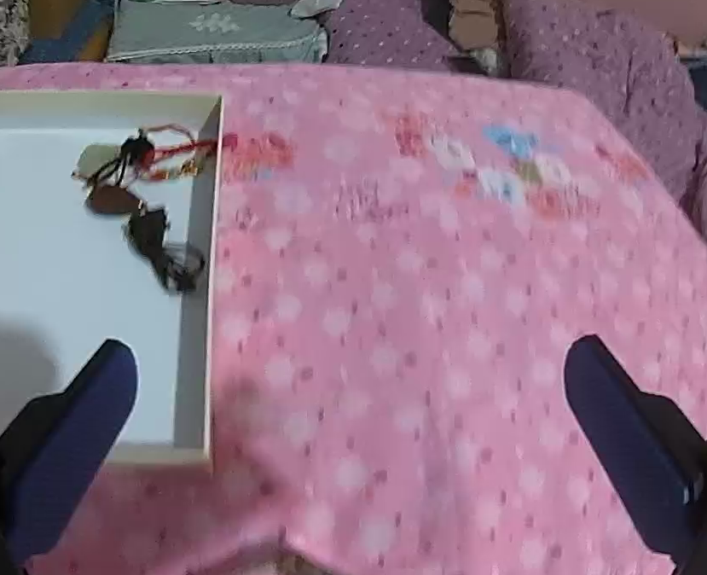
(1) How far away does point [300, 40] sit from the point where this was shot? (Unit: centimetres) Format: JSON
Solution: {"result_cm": 105.2}
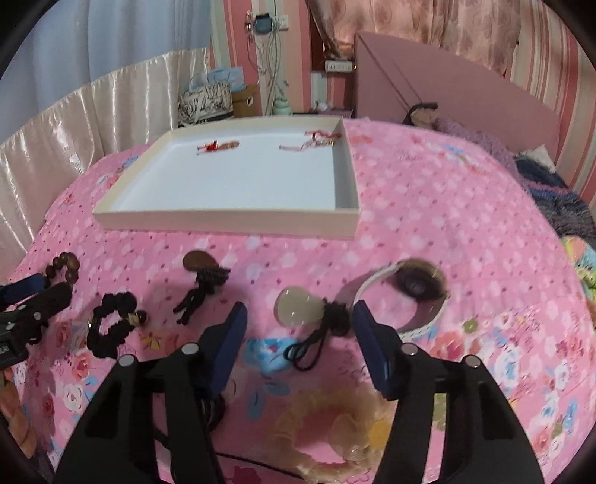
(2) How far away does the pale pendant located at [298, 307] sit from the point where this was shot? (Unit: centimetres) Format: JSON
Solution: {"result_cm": 17.2}
